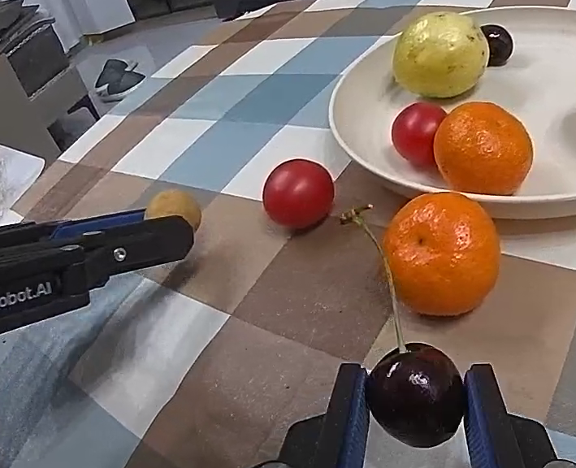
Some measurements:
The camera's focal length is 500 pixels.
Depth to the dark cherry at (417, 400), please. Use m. Around 0.103 m
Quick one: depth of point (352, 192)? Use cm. Around 23.7 cm
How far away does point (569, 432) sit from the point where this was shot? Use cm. Around 12.1 cm
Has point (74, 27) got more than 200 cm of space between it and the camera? Yes
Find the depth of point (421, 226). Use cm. Around 15.5 cm
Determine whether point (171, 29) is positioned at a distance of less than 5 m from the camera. Yes
